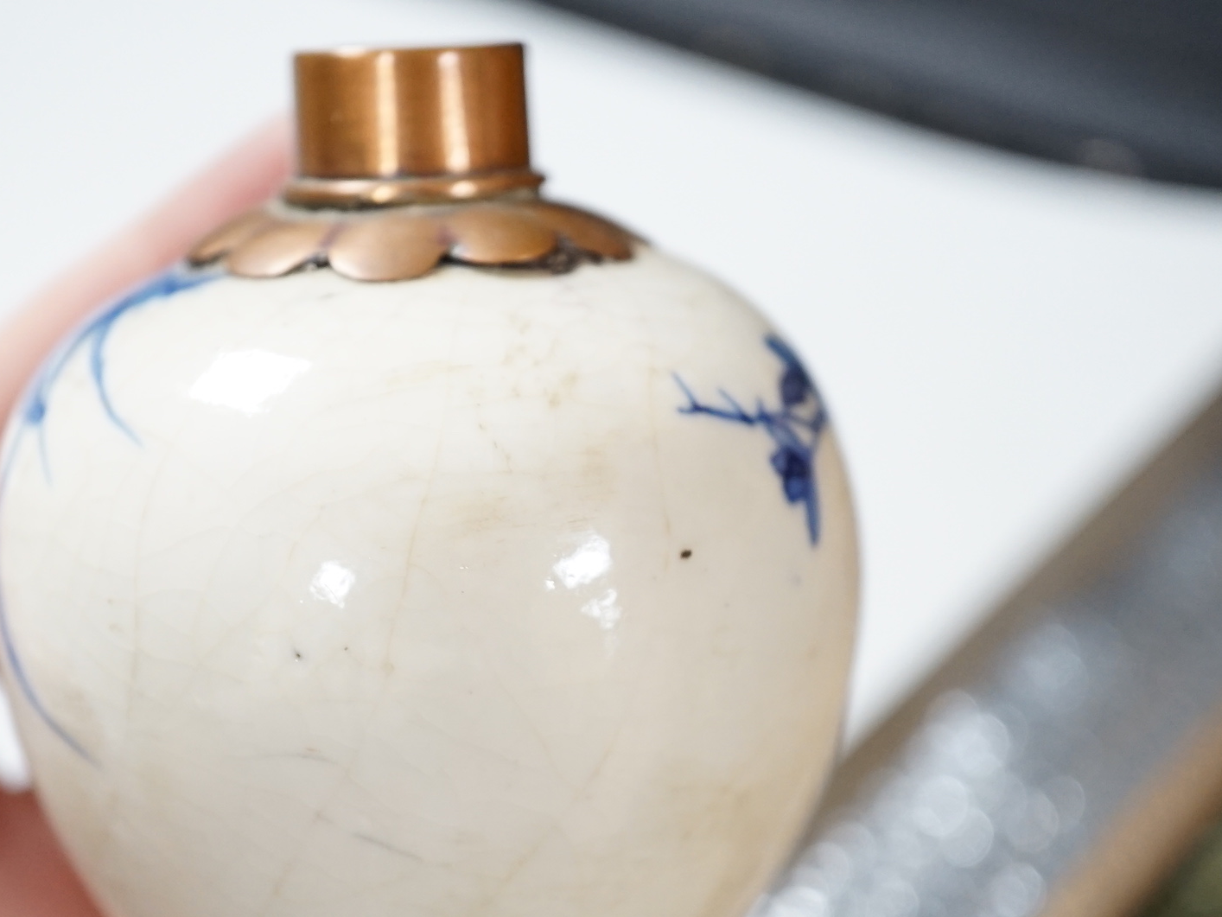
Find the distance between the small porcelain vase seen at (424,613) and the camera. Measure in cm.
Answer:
23.1
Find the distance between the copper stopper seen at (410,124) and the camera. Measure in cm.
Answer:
25.2
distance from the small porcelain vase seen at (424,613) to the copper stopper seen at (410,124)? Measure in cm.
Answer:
5.4
